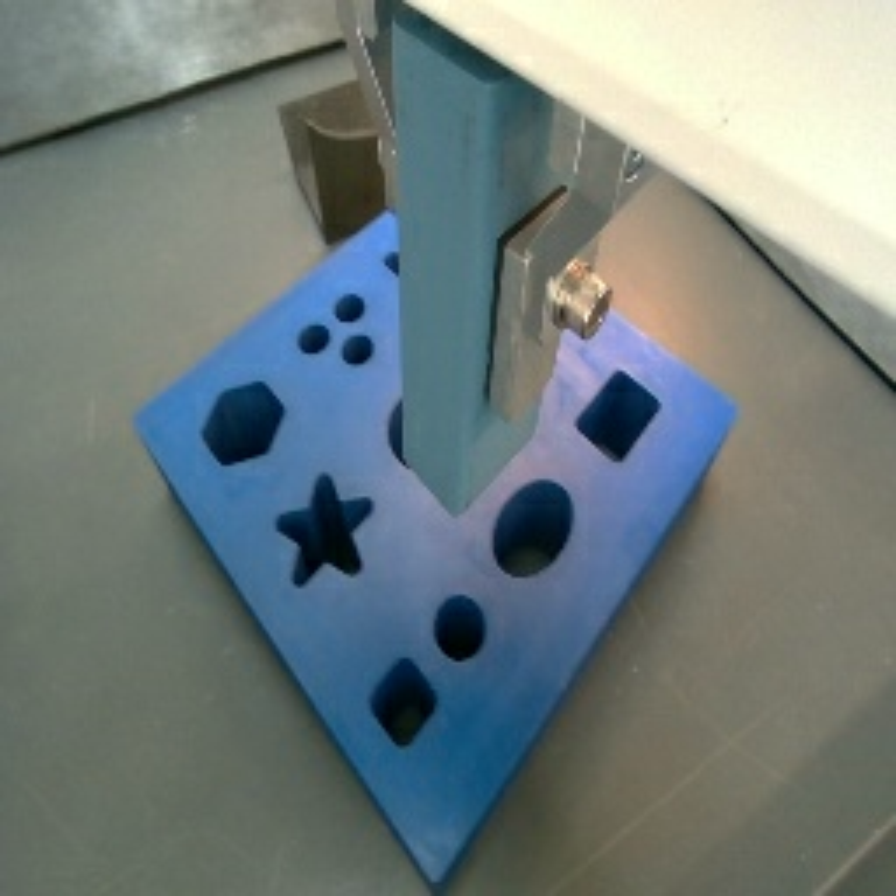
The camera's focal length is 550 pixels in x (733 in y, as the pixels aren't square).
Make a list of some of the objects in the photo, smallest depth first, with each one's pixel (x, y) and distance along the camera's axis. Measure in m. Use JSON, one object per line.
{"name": "blue shape sorter board", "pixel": [435, 649], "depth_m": 0.231}
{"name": "brown metal block", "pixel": [330, 134], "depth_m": 0.382}

